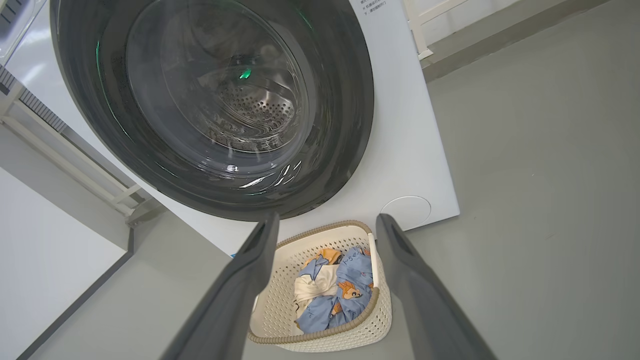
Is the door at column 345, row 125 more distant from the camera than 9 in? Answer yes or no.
Yes.
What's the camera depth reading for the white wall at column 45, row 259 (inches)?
44.4
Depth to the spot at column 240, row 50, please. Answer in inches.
14.3
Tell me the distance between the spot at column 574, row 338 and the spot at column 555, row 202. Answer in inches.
10.0
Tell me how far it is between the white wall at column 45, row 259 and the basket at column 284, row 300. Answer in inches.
54.8
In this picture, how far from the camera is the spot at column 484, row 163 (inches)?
24.6
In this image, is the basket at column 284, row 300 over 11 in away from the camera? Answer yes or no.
Yes.
